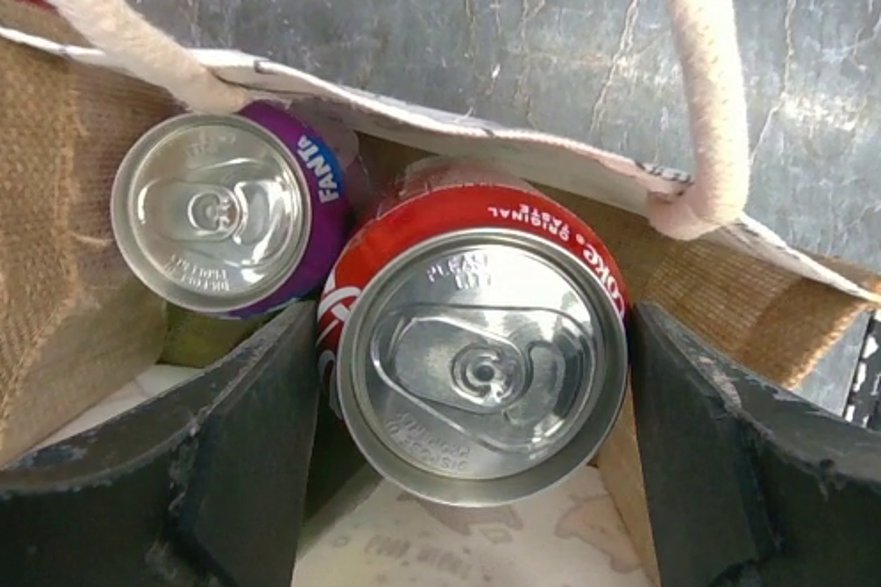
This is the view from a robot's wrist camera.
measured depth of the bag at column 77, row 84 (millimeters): 163
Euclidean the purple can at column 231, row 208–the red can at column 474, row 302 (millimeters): 87
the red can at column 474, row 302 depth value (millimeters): 125
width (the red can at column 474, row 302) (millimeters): 61
